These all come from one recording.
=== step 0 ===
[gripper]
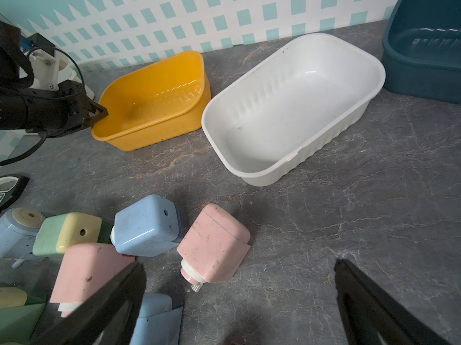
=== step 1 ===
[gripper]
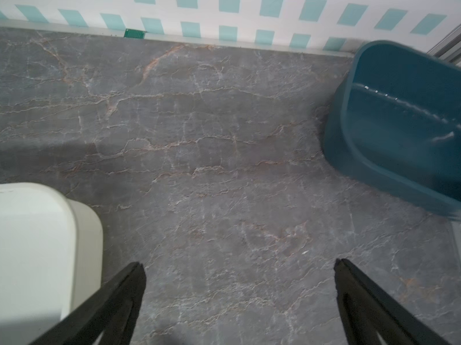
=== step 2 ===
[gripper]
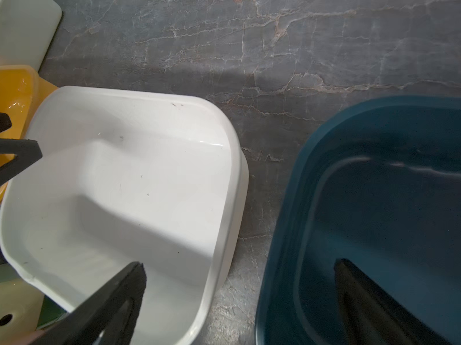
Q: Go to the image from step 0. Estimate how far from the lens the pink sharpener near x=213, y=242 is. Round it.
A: Around 21 cm
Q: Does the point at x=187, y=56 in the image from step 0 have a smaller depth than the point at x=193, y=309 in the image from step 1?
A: No
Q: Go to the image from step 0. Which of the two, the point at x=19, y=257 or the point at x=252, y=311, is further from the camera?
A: The point at x=19, y=257
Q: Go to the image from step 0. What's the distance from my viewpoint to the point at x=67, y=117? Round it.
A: Around 34 cm
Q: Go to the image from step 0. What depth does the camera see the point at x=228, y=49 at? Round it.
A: Around 47 cm
